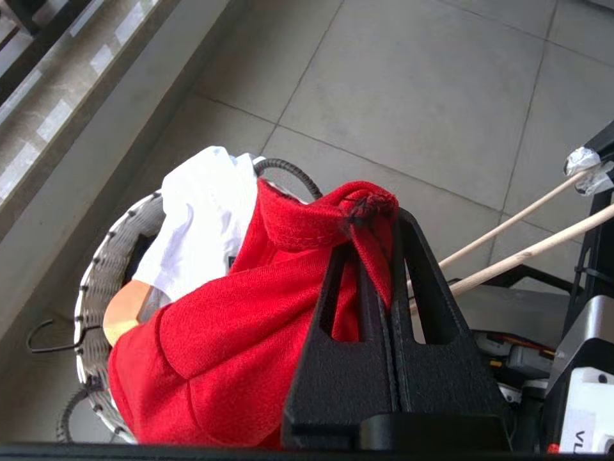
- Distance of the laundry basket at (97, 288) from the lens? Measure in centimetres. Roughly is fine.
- Depth: 59 cm.
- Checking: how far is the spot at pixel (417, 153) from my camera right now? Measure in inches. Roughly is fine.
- Estimated at 41 in.
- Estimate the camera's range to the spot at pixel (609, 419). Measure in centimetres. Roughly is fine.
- Approximately 36 cm.
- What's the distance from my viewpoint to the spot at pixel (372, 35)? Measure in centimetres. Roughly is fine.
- The depth is 117 cm.
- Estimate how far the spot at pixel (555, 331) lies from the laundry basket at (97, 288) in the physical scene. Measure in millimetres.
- Somewhere around 693 mm.
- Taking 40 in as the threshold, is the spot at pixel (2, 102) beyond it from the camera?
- no
